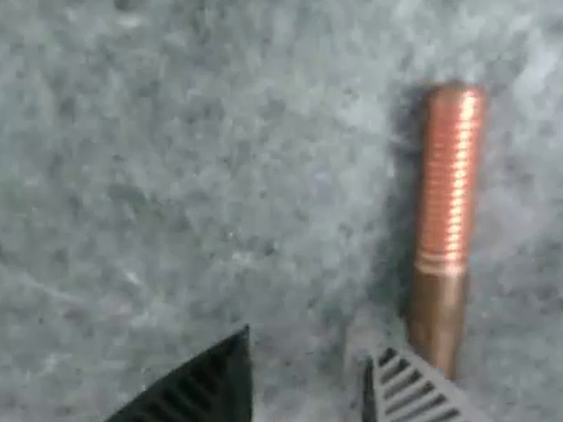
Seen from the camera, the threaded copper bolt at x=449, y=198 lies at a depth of 0.10m.
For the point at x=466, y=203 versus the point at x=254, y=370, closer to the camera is the point at x=466, y=203.
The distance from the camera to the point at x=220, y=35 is 0.10m.
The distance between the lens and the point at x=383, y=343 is 0.12m.
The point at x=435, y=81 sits 0.10m from the camera.
